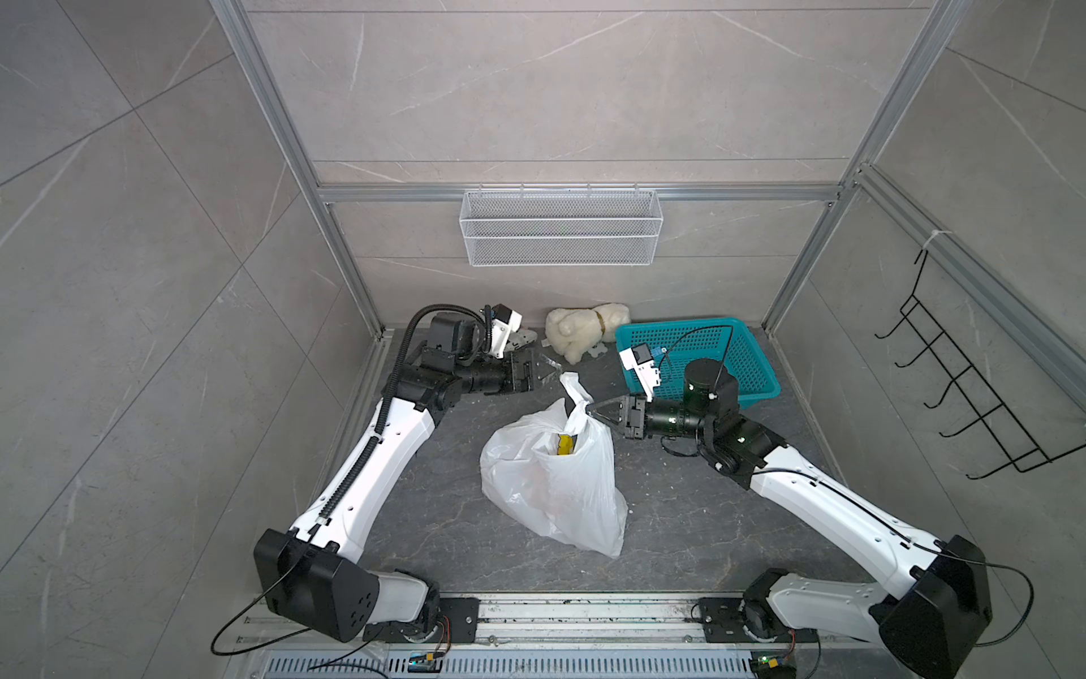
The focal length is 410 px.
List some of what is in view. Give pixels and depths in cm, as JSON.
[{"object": "white wire mesh basket", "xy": [578, 234], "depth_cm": 95.7}]
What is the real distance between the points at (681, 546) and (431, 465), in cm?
57.1
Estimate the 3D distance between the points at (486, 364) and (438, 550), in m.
0.446
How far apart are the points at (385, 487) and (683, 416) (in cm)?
42.1
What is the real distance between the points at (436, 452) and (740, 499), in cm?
69.0
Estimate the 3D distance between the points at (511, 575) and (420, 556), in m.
0.186
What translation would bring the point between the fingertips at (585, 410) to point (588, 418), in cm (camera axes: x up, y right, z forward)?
-1.5, 0.5, 0.3
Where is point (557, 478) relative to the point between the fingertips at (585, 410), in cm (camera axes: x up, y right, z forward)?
-12.1, -4.6, 2.8
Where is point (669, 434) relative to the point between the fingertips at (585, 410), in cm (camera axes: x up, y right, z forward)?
-3.1, 12.4, -5.4
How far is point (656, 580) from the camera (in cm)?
79.9
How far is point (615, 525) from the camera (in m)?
0.726
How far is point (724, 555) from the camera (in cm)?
82.9
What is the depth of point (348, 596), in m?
0.410
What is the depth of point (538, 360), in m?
0.652
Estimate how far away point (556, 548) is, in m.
0.837
